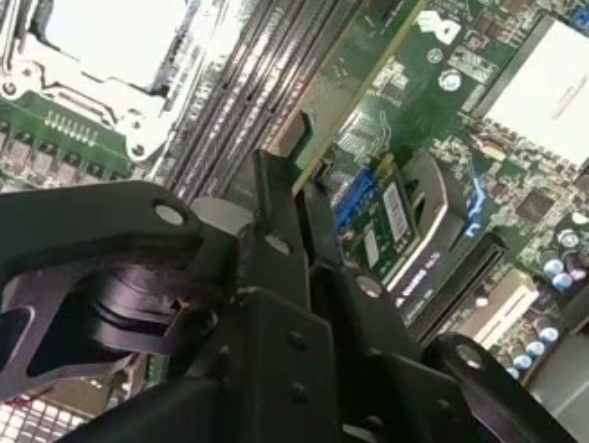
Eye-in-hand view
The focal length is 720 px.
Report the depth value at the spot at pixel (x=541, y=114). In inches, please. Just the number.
10.7
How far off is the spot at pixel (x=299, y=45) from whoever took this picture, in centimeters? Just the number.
26.6
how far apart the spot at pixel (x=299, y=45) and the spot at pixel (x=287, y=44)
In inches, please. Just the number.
0.2
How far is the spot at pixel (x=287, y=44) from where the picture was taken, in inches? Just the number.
10.5
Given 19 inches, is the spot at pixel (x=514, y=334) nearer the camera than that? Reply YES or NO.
YES.
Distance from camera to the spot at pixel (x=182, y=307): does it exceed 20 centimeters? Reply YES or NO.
NO.
